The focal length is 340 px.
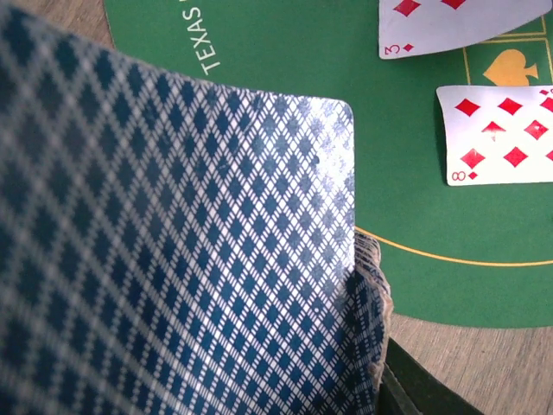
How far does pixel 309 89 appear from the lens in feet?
0.65

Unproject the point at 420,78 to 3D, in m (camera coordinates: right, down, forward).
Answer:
(0.085, -0.080, 0.204)

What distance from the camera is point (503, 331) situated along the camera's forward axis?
0.634ft

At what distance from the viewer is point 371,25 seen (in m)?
0.20

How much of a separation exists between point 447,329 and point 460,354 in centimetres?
1.5

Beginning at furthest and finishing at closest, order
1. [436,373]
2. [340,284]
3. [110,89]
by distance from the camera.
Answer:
[436,373]
[340,284]
[110,89]

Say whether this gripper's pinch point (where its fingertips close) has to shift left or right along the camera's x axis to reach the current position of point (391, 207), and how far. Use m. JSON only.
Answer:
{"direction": "right", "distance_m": 0.064}

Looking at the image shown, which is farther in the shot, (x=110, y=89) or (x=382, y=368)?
(x=382, y=368)

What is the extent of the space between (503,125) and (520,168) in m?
0.03

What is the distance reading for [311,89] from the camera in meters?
0.20

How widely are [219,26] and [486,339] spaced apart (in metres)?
0.24

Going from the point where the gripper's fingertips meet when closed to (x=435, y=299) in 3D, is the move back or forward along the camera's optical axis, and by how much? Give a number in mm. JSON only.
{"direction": "forward", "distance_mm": 96}

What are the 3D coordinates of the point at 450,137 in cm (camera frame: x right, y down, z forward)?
(9.9, -4.3, 19.5)

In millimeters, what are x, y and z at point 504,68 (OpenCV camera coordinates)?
(139, -88, 207)

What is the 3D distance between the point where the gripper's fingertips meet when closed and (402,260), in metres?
0.12

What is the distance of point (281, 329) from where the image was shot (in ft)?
0.20

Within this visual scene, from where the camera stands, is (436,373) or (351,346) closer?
(351,346)

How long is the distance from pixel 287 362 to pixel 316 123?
1.71 inches

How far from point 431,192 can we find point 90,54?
7.63 inches

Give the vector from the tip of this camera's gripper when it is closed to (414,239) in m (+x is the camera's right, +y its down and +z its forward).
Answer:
(0.077, -0.018, 0.099)

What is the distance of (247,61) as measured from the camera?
19.9 centimetres

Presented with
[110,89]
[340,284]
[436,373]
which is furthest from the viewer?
[436,373]

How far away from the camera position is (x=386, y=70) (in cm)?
20.3

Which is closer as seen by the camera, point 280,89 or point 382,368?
point 382,368

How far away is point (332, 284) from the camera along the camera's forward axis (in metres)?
0.06

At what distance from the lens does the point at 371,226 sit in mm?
193

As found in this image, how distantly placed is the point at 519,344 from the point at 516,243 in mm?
58
